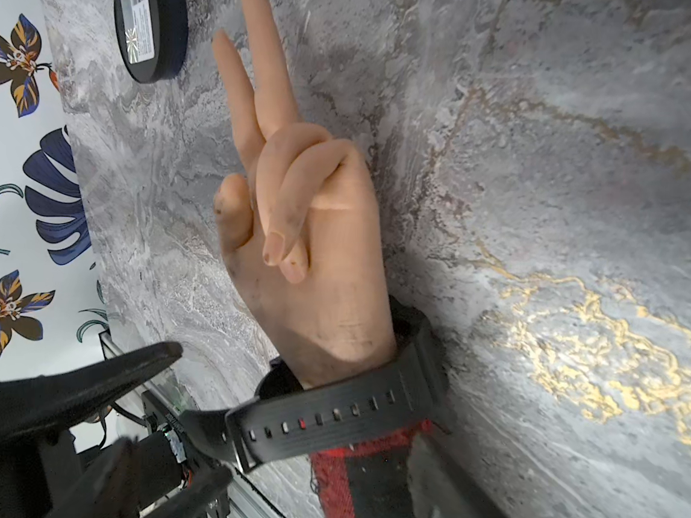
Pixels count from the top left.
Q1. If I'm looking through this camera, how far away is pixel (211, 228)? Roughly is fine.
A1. roughly 30 cm

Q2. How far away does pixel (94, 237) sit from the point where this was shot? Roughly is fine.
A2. roughly 55 cm

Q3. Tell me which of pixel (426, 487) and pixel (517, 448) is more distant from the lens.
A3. pixel (517, 448)

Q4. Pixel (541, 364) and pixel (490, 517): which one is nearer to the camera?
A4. pixel (490, 517)

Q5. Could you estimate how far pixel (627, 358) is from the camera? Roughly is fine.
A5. roughly 15 cm

